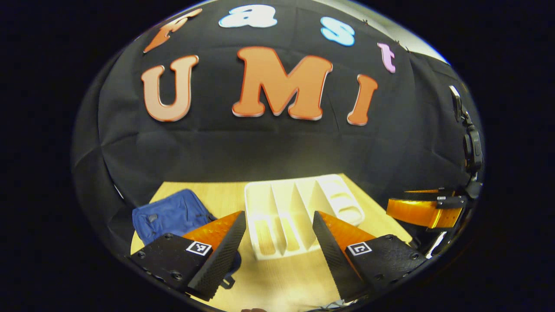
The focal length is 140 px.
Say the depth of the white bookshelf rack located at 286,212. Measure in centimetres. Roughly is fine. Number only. 52
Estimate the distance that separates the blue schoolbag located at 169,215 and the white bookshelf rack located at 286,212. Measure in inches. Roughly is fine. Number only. 18
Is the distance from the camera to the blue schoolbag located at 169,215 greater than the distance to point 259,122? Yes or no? No
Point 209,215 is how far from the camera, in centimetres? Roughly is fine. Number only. 40
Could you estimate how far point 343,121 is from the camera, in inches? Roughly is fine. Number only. 24
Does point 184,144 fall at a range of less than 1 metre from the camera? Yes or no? Yes
